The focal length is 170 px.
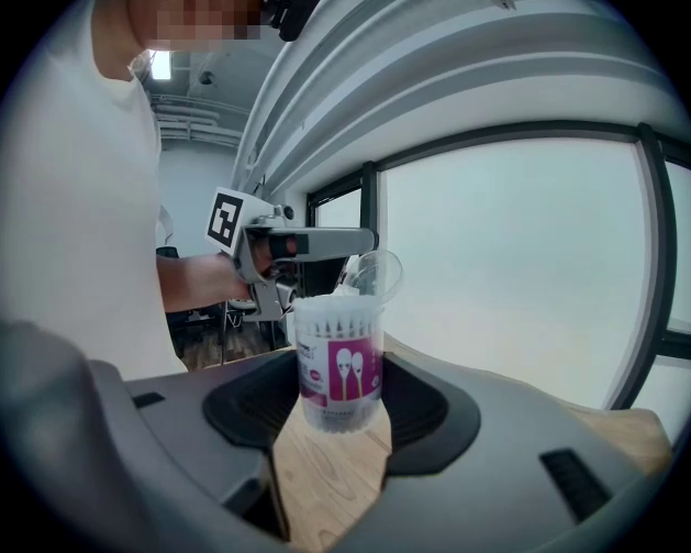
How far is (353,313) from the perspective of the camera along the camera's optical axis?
0.075m

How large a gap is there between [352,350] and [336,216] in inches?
62.65

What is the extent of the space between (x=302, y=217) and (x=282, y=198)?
0.325m

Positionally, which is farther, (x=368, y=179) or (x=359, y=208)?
(x=359, y=208)

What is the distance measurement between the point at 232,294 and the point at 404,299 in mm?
1072

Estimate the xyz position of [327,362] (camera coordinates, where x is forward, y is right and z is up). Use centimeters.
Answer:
(7.4, -0.8, -4.1)

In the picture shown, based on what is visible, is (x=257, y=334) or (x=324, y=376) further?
(x=257, y=334)

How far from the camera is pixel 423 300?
987 mm

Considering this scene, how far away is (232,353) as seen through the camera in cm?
156.5

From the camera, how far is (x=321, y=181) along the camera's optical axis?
1.461 metres

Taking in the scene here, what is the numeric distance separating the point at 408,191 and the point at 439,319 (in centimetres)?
84.3

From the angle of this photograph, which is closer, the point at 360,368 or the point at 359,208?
the point at 360,368

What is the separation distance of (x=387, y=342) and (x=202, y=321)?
8.675ft

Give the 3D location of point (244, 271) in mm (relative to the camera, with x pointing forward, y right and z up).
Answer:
(154, -104, 5)

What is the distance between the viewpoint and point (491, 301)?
2.238 ft

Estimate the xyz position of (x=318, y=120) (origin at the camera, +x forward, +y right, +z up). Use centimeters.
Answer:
(87.0, -18.4, 107.1)

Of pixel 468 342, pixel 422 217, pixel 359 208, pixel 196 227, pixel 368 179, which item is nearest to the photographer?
pixel 468 342

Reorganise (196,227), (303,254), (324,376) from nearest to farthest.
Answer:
(324,376) < (303,254) < (196,227)

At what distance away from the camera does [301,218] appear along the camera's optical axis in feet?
5.924

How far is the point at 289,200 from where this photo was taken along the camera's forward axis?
66.50 inches

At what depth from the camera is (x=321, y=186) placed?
157.9cm

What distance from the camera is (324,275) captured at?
0.198 metres

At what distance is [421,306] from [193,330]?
2.862 m
